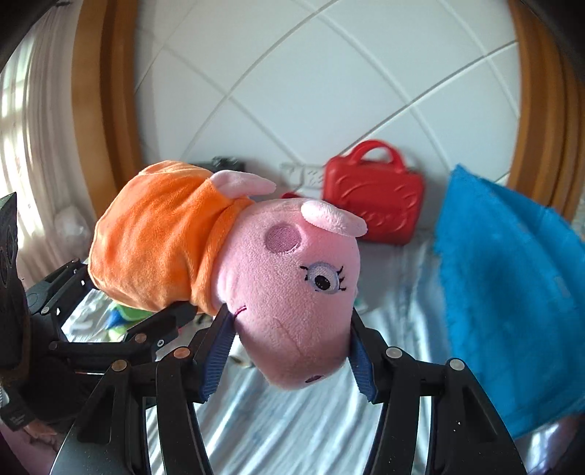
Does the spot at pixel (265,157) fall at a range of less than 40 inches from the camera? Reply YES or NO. YES
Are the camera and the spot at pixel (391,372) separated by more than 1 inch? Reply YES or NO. YES
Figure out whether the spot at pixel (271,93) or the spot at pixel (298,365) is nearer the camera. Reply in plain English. The spot at pixel (298,365), it seems.
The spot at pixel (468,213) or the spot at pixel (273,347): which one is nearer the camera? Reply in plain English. The spot at pixel (273,347) is nearer the lens.
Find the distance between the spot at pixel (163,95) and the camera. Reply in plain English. The camera is 25.3 inches from the spot at pixel (163,95).
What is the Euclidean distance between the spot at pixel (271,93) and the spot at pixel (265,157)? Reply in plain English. They're about 9.1 inches apart.
